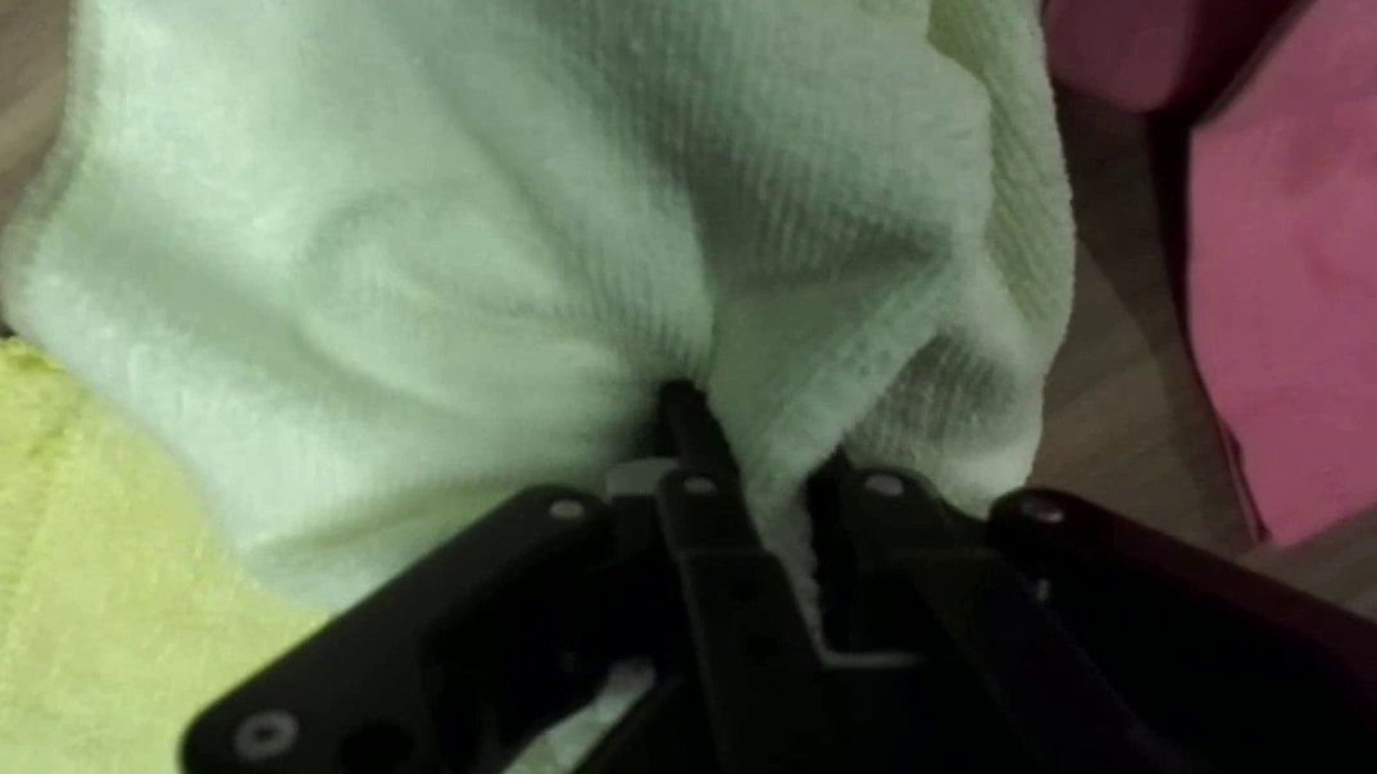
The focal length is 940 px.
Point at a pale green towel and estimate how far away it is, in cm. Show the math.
Position in the image: (435, 199)
Opposite edges: (9, 229), (1072, 229)
Size in the image = 1072 - 9 = 1063 px
True size ≈ 18.3 cm
Depth = focal length · true size / size in the image = 940 · 18.3 / 1063 = 16.2 cm
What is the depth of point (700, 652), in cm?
8.8
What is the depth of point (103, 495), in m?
0.18
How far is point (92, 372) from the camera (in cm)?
16.6
